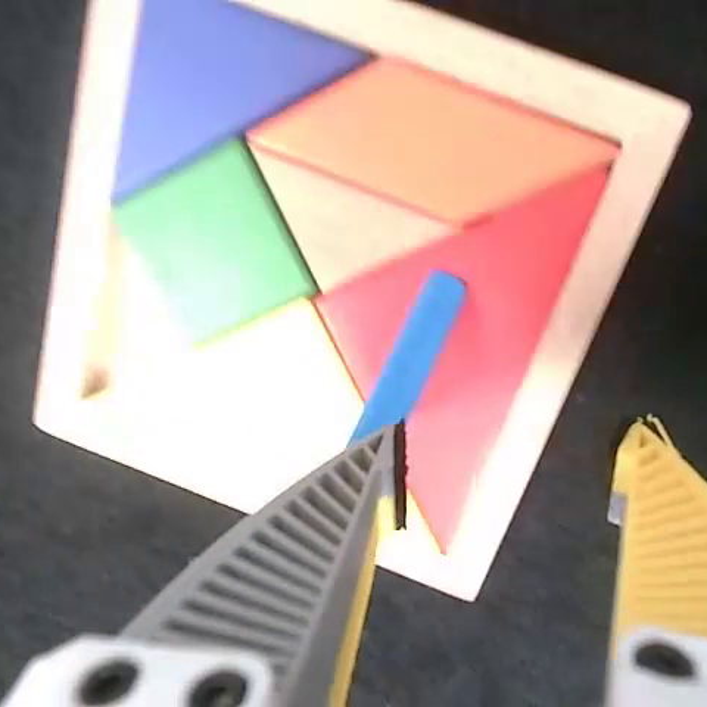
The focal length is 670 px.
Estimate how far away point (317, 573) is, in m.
0.090
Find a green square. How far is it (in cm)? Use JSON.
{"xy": [208, 231], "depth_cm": 15.7}
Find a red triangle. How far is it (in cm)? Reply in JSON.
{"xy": [513, 258], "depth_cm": 14.4}
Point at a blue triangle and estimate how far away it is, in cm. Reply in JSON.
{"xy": [218, 65], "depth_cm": 14.1}
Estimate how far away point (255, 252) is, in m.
0.156
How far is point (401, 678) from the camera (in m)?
0.187
